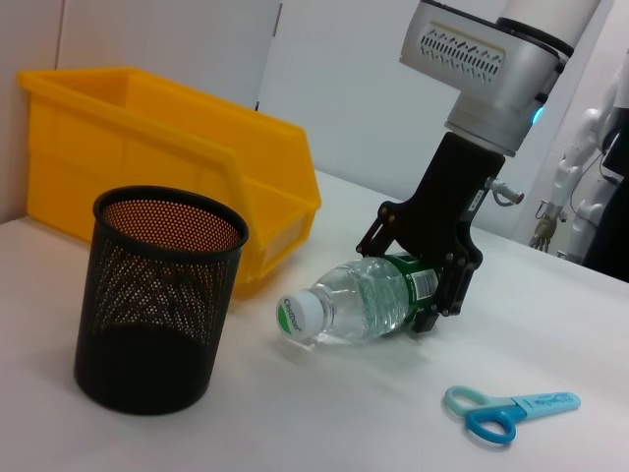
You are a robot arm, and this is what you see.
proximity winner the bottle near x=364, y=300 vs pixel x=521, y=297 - The bottle near x=364, y=300.
